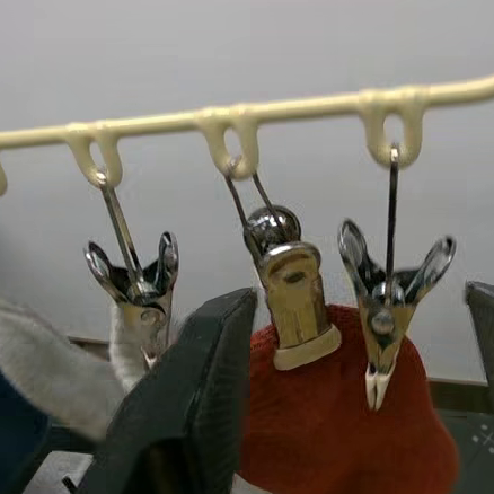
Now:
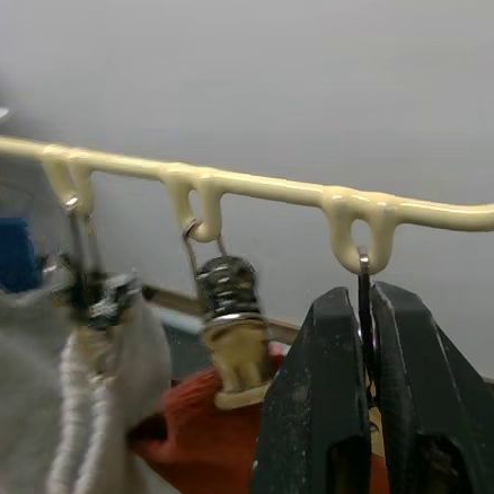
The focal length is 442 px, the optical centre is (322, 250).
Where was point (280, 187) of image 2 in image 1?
moved
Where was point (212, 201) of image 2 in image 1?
moved
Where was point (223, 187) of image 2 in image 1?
moved
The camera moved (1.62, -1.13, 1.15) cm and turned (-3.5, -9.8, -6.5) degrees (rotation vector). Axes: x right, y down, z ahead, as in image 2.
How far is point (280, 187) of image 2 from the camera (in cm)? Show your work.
In image 1: it moved, so can't triangulate
Depth by eye ≈ 12.2 cm
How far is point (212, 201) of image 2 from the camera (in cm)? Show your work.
In image 1: it moved, so can't triangulate
Depth by eye ≈ 13.2 cm
